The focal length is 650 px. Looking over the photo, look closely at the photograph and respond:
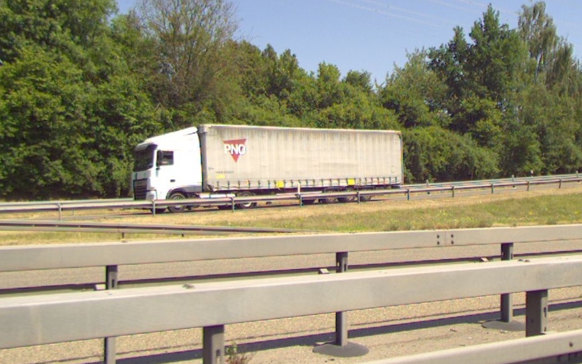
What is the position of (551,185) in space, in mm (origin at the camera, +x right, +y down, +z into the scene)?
(18882, 245, 46030)

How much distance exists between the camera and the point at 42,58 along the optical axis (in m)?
37.8

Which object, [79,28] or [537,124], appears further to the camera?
[537,124]

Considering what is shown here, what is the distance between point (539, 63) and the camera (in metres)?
70.1

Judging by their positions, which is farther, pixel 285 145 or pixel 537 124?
pixel 537 124

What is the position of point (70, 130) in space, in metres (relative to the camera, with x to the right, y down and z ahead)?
(-12.58, -2.83, 38.39)

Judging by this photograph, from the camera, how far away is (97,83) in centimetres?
4412

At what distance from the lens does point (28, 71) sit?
121 feet

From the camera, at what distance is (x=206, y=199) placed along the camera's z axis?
3098cm

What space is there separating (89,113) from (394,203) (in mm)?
17888

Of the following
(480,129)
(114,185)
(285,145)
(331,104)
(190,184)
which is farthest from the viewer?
(480,129)

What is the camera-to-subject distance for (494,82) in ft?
195

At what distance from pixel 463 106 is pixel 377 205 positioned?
28.3m

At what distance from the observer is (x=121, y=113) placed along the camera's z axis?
38.7 metres

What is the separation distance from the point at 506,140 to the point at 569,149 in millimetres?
9438

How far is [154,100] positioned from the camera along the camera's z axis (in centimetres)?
4308

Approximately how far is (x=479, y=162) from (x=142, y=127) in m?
31.3

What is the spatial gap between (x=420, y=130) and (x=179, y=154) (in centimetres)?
2582

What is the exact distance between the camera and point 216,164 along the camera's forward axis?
107 feet

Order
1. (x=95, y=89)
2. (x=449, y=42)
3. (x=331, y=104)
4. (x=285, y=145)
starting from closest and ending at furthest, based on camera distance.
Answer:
(x=285, y=145)
(x=95, y=89)
(x=331, y=104)
(x=449, y=42)

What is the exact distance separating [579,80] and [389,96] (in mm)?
23015

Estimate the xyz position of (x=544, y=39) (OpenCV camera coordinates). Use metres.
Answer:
(27.42, -14.77, 68.50)

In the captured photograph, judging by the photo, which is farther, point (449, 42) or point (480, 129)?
point (449, 42)
